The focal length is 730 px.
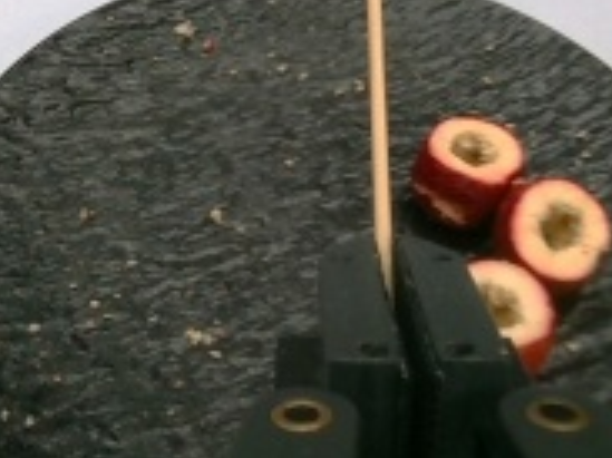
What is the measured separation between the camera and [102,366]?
163 mm

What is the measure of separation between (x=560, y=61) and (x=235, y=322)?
138 mm

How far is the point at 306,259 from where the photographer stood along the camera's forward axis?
193 millimetres

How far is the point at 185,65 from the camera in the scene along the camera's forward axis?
225mm

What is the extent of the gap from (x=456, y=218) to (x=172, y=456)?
0.097 metres

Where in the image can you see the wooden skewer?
[372,58]

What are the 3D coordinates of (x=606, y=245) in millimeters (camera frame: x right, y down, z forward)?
(76, 4, 182)

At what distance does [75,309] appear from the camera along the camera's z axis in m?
0.171

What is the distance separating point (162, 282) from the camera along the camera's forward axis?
0.597 feet

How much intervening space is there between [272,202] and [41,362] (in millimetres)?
75

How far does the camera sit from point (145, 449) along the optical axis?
15.2 centimetres

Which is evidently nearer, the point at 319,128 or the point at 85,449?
the point at 85,449

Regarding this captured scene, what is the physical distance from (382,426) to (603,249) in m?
0.125

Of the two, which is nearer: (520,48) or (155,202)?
(155,202)

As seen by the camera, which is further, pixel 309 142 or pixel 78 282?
pixel 309 142

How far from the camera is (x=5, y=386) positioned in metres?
0.152

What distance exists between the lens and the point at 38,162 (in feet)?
0.633

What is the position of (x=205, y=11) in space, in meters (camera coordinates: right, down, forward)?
(-0.032, -0.070, 0.237)
